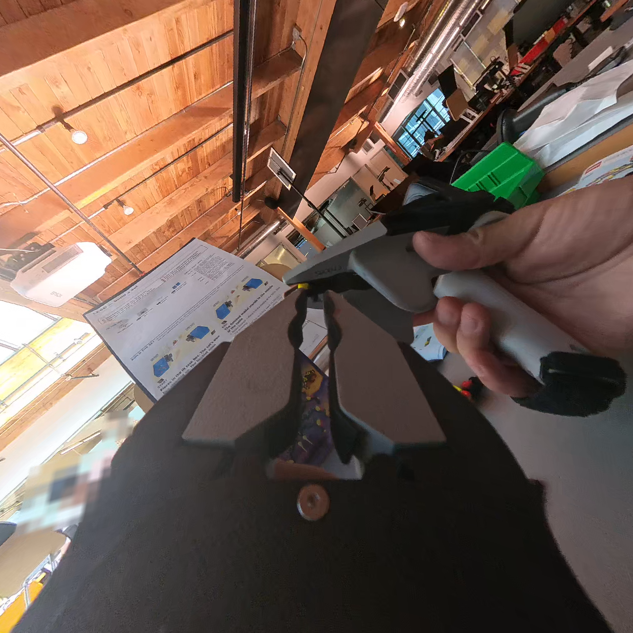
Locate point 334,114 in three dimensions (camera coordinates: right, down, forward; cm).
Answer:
(31.0, -342.4, 449.6)

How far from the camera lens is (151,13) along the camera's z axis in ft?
6.851

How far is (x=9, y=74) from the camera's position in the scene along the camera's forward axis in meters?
1.718

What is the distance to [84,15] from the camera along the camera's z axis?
6.321 feet

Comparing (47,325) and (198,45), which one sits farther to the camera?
(47,325)

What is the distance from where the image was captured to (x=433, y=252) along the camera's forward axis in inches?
5.65

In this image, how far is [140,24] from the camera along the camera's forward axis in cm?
208.0

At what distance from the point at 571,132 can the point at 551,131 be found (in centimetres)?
2.3

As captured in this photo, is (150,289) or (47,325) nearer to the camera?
(150,289)

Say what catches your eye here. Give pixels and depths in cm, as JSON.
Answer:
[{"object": "green bin", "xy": [497, 174], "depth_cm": 43.7}, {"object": "upright instruction board", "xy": [192, 308], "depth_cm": 49.5}]

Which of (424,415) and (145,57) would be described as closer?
(424,415)

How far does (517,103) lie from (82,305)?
245.17 inches

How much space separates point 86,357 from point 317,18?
21.162ft

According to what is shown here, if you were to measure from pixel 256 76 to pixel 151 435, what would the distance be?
4.963 meters

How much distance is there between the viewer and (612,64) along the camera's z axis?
54.7 centimetres

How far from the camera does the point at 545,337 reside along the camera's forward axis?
128 millimetres

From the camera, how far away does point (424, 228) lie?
0.508ft

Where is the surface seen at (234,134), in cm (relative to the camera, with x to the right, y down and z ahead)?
(-118.3, -262.5, 383.4)
